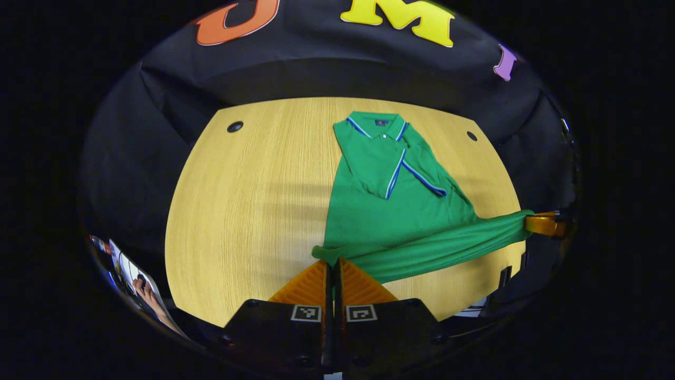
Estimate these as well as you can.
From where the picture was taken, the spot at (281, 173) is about 29 cm away.
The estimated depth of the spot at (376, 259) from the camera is 21 cm.
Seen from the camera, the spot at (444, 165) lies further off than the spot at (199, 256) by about 10 cm.
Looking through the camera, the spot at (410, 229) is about 25 cm away.
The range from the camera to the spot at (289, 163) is 30 cm.
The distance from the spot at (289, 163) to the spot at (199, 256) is 26 cm.
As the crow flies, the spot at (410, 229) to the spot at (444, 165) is 19 cm.
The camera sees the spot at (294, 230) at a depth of 24 cm.
